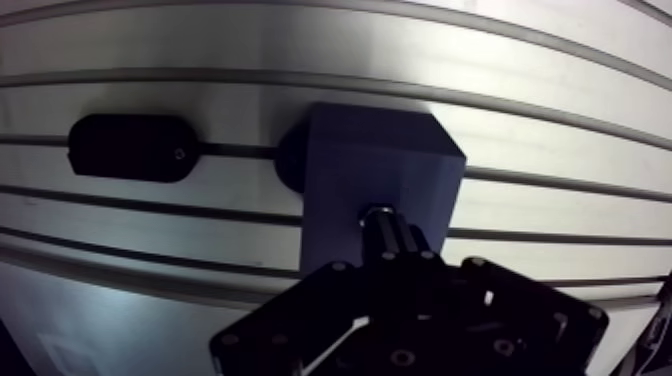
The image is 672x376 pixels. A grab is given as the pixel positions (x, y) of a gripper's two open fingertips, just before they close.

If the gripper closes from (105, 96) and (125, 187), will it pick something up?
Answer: Yes

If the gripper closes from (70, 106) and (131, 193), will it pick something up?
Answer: Yes

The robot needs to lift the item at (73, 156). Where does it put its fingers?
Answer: [[113, 88], [138, 196]]

